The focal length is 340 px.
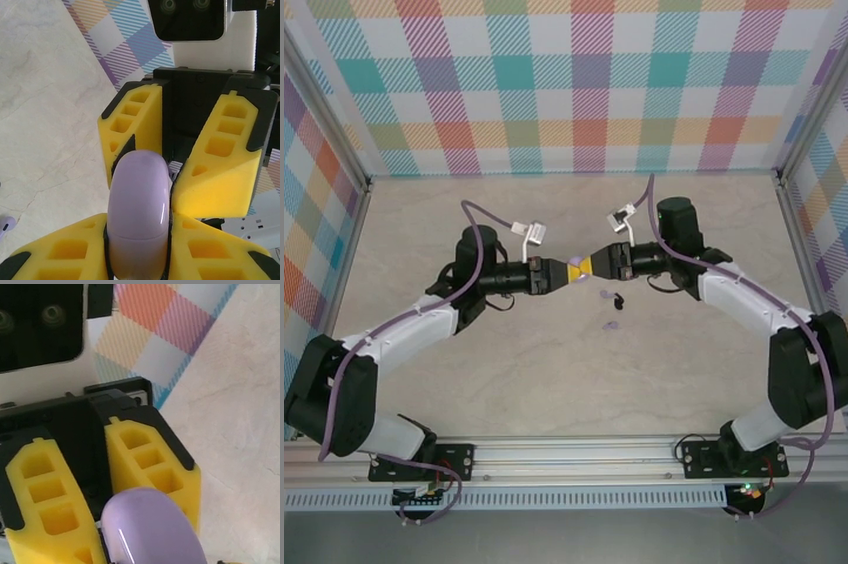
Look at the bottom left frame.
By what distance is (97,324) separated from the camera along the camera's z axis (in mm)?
670

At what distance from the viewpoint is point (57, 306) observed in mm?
124

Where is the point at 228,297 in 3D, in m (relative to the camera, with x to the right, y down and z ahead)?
(0.178, -0.251, 0.693)

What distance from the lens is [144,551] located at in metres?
0.082

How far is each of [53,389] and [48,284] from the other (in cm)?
5.4

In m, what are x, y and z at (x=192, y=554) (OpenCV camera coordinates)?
(0.013, 0.032, 0.082)

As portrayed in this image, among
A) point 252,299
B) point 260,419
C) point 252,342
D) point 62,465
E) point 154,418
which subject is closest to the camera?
point 62,465

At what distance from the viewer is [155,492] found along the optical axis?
0.308ft

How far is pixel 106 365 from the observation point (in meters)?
0.708

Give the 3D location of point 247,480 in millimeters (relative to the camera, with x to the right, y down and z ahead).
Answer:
(129, 68, 401)

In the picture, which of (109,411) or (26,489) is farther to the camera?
(109,411)

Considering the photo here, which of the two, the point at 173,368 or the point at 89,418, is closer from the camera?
the point at 89,418

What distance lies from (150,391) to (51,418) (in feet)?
0.179

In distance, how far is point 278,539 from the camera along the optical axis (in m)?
0.328

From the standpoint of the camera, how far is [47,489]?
11.6cm

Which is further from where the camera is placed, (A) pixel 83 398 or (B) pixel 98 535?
(A) pixel 83 398

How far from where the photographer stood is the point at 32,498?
0.114 metres

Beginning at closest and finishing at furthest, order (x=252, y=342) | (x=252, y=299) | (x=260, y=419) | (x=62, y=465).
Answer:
(x=62, y=465), (x=260, y=419), (x=252, y=342), (x=252, y=299)

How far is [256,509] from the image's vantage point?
37.0 cm

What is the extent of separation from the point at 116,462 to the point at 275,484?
279 millimetres

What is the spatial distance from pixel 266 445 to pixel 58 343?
1.061 ft

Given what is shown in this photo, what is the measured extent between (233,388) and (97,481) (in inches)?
14.90

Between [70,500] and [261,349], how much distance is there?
440 millimetres
